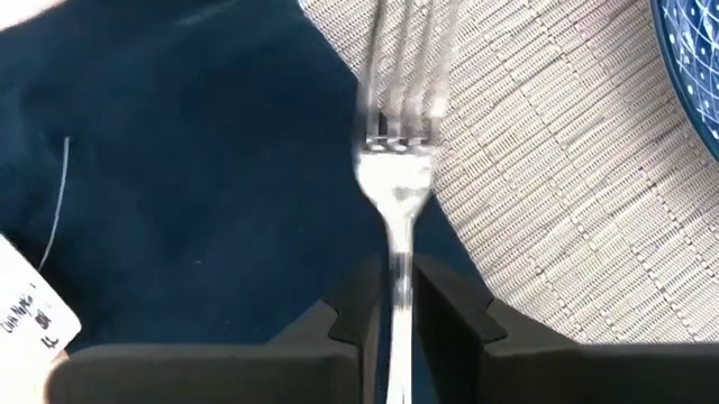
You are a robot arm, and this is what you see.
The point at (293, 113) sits 12.1 centimeters from the camera.
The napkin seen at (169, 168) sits 11.7 centimeters from the camera.
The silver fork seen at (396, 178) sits 12.4 centimeters from the camera.
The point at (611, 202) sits 13.9 centimeters from the camera.
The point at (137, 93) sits 11.7 centimeters from the camera.
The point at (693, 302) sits 14.4 centimeters from the camera.
